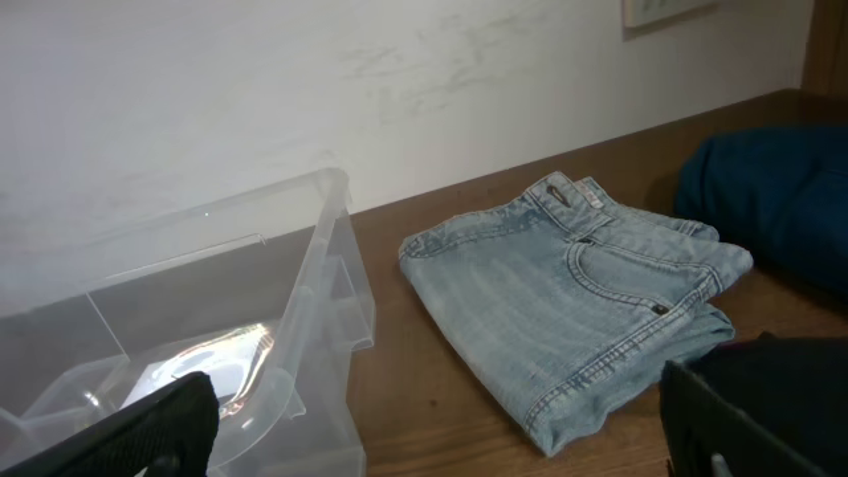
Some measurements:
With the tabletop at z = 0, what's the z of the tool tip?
The drop is 17.2 cm.

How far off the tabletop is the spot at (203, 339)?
It's 0.0 cm up.

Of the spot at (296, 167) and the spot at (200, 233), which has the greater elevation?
It's the spot at (200, 233).

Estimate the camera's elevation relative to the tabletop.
The camera is at 24.7 cm.

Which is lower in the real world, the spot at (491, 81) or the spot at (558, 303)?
The spot at (558, 303) is lower.

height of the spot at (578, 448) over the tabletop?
It's 0.0 cm up.

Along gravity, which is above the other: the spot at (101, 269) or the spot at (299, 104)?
The spot at (299, 104) is higher.

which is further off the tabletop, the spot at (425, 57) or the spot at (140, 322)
It's the spot at (425, 57).

